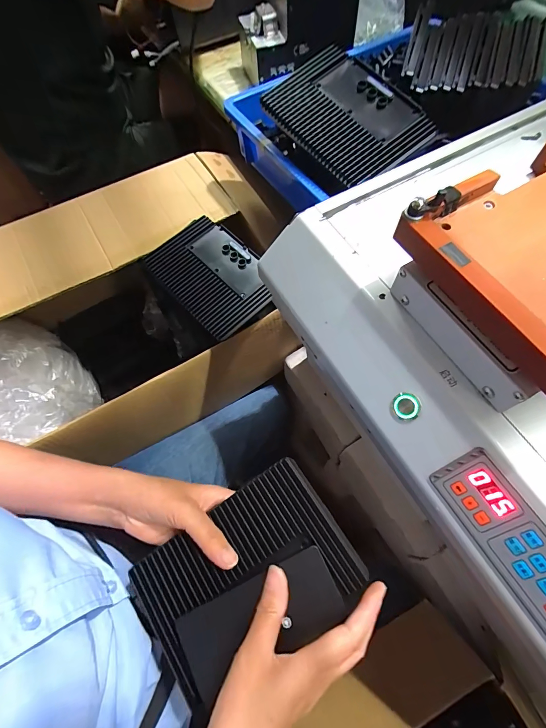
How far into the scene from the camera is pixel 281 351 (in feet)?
2.03

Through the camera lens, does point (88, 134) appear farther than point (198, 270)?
Yes

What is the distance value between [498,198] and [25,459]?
1.573 ft

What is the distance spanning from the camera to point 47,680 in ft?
0.60

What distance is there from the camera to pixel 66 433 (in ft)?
1.53

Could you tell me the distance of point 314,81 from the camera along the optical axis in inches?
17.11

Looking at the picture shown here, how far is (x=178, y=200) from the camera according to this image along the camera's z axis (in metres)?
0.61

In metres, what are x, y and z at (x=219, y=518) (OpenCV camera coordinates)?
(-0.051, 0.149, 0.321)

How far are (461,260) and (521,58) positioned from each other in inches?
18.12

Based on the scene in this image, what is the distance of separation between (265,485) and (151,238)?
47.1 centimetres

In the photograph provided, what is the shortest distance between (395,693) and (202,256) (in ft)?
1.99

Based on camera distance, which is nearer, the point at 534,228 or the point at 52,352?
the point at 534,228

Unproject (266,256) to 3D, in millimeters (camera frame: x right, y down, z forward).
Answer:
(-6, -106, 335)

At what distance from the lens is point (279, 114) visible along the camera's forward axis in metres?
0.42

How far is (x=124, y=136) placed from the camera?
872mm

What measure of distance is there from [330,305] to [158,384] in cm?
31.0

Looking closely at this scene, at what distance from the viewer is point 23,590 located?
0.20m

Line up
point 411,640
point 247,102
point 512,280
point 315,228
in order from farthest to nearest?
point 247,102
point 411,640
point 315,228
point 512,280

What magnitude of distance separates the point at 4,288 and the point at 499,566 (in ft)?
2.34

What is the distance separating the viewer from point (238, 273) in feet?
1.73

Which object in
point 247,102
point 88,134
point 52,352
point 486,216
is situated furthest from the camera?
point 88,134

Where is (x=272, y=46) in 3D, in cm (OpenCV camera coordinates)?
(-0.1, -58.4, 62.8)
